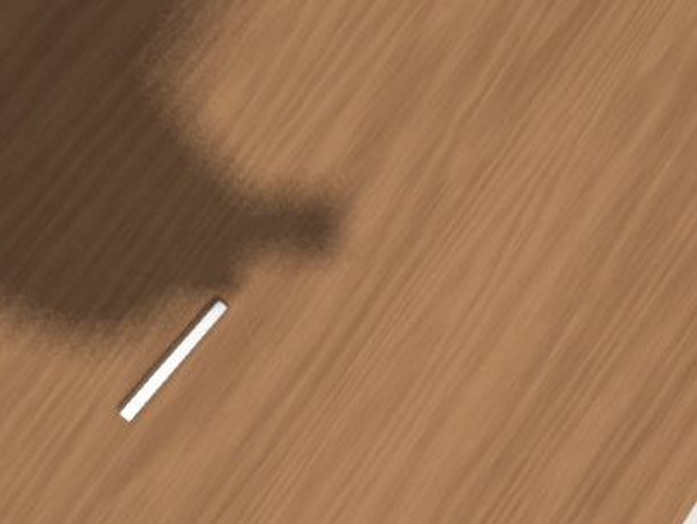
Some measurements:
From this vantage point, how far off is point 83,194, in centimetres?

The depth is 32.7 cm.

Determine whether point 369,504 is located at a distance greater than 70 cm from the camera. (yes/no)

no

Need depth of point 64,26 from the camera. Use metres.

About 0.330 m.

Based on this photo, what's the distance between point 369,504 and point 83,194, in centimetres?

Looks like 13.9 cm.

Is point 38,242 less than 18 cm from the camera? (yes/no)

no

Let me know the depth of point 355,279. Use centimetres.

About 33.9 cm from the camera.

